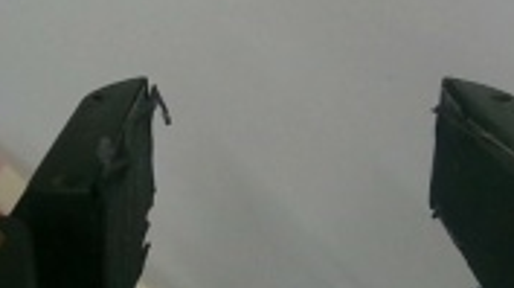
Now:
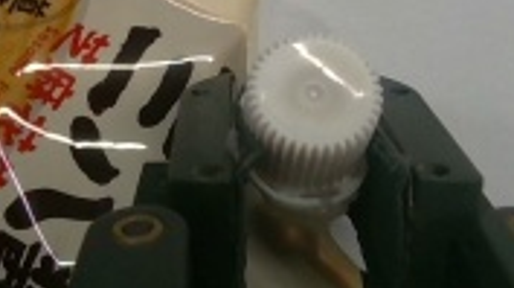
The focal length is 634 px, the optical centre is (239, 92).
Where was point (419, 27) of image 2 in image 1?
out of view
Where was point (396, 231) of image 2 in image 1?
on the gripper
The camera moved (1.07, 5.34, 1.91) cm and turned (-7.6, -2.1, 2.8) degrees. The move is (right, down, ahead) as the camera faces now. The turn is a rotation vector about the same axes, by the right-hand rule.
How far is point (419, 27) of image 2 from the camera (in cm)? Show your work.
Match in image 1: out of view, so can't triangulate
Depth ~ 13.2 cm
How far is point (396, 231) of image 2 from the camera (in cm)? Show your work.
Match in image 1: it moves with the camera, so can't triangulate
Depth ~ 7.9 cm
